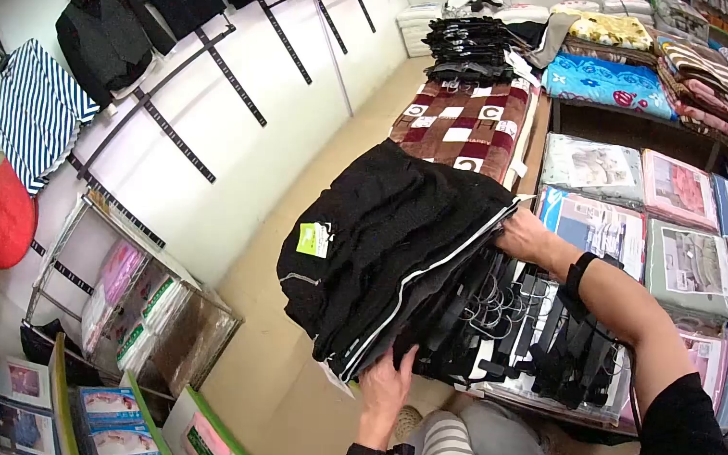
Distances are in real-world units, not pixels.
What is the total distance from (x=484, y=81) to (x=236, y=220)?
1.700 m

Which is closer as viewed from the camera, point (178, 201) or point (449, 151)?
point (449, 151)

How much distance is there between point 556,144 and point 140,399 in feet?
6.446

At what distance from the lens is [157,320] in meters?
1.132

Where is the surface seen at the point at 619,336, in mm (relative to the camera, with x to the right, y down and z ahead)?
(336, 147, 260)

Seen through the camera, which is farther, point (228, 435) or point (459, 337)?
point (228, 435)

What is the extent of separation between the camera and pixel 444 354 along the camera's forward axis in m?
0.565

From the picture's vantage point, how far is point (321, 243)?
63.0 centimetres

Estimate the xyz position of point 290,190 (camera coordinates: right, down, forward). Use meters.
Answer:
(-0.570, -0.287, 2.233)

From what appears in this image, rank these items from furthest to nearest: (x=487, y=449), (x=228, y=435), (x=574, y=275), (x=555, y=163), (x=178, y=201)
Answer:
(x=178, y=201) > (x=228, y=435) > (x=555, y=163) > (x=487, y=449) > (x=574, y=275)

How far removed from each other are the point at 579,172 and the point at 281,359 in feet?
5.901

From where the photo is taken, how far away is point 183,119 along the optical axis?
147.0 cm

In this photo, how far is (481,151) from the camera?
2.601 feet

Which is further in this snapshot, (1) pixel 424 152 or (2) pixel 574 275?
(1) pixel 424 152

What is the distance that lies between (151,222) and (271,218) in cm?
88.9

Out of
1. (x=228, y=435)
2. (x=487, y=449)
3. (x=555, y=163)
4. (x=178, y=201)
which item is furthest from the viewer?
(x=178, y=201)

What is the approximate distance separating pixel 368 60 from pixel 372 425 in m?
2.926

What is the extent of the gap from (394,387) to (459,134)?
76.3 centimetres

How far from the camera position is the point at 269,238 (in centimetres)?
203.0

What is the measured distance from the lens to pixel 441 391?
45.95 inches

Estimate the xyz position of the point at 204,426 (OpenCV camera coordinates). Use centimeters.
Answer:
(-79.3, 98.6, 105.6)

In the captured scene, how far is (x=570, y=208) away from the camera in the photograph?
71.6 cm

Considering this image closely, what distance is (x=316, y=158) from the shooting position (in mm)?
2400
